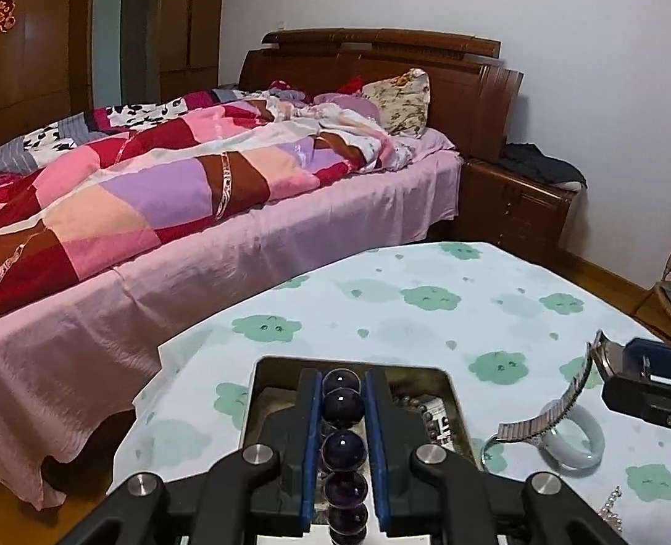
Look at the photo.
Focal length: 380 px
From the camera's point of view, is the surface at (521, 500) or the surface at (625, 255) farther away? The surface at (625, 255).
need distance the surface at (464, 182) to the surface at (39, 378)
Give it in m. 1.694 m.
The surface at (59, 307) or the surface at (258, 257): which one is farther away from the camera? The surface at (258, 257).
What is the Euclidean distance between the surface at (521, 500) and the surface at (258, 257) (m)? 0.883 m.
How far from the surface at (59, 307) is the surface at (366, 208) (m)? 0.908 m.
